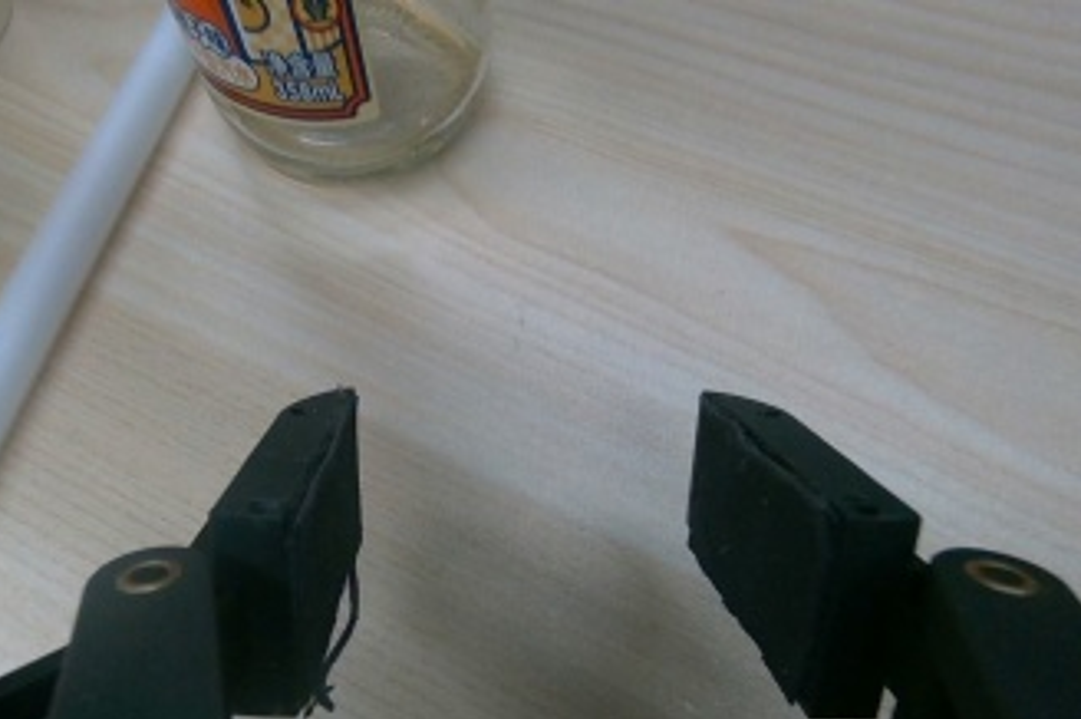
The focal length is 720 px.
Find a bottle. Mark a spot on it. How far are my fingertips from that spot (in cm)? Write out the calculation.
Where the fingertips would meet: at (520, 437), depth ≈ 11.2 cm
Bottle: at (341, 77), depth ≈ 12.5 cm
Ahead = object depth - fingertip depth = 12.5 - 11.2 = 1.3 cm
Right of the fingertips ≈ -3.0 cm
Down from the fingertips ≈ -6.2 cm
Distance = √(ahead² + right² + down²) = √(1.3² + (-3.0)² + (-6.2)²) = 7.0 cm
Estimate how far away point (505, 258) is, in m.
0.145
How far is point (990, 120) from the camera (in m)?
0.156
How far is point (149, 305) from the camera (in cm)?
14.5
